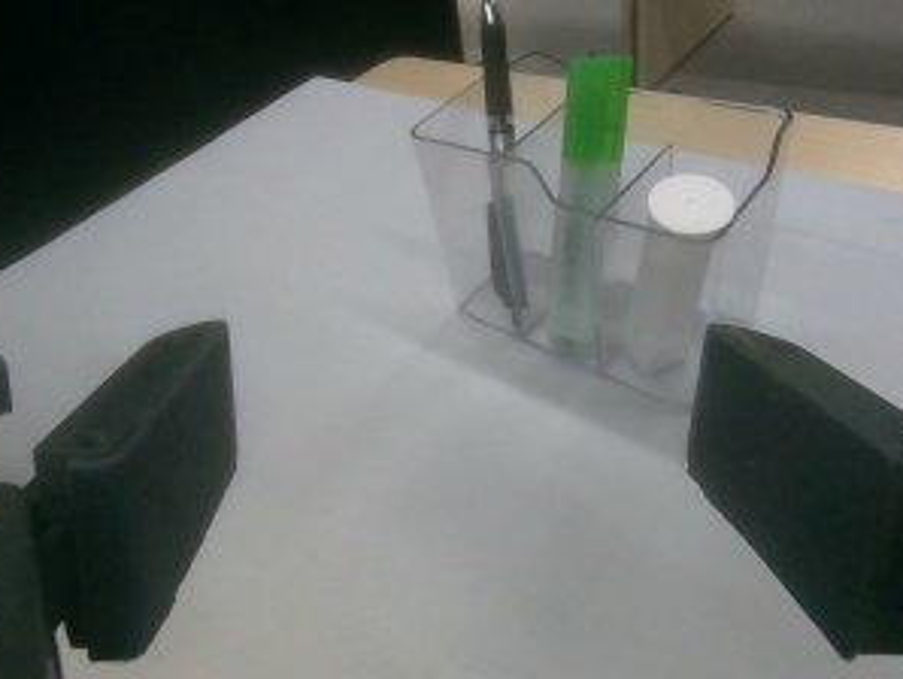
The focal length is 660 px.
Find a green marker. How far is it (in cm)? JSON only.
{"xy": [598, 104], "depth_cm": 25.3}
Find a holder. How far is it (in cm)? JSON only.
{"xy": [598, 277], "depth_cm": 24.8}
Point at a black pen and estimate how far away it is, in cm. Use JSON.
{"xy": [498, 101], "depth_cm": 28.8}
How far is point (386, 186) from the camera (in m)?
0.443
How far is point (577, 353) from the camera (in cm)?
28.9
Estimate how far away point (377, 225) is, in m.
0.411
